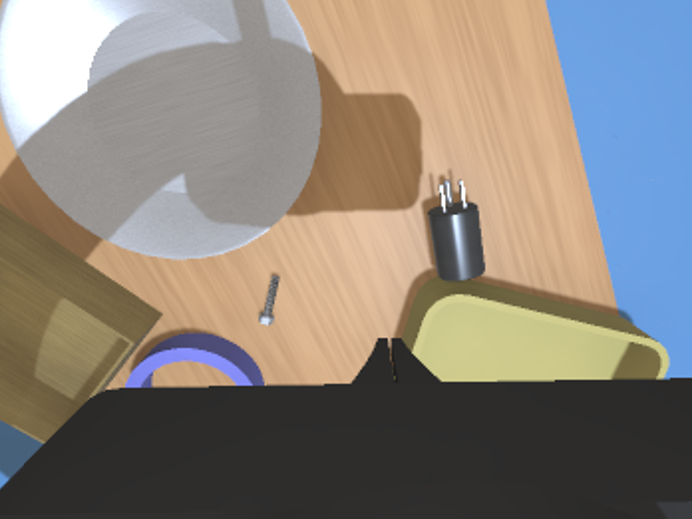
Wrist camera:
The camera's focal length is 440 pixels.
How far does the charger at pixel 456,237 lie from the point of view of this shot? Round it.
Answer:
The charger at pixel 456,237 sits about 27 cm away.
camera to the tray at pixel 523,341 distance pls
Round it.
Answer:
Around 32 cm.
What distance separates the plate at pixel 158,88 from the camera? Round it.
Answer:
28 cm.
Can you tell how far the bolt at pixel 269,305 is from the camera? Round it.
Answer:
It's about 31 cm away.
What's the z-distance of pixel 269,102 from the camera? Round it.
Answer:
Around 28 cm.
How long would a straight line from pixel 434,291 to the tray at pixel 523,341 be? Round it.
Answer:
My estimate is 9 cm.
How far off is pixel 434,291 from whoever took this picture? Round it.
Answer:
The depth is 29 cm.
So how far away from us is pixel 404,82 in this picture? Round it.
Answer:
Close to 28 cm.
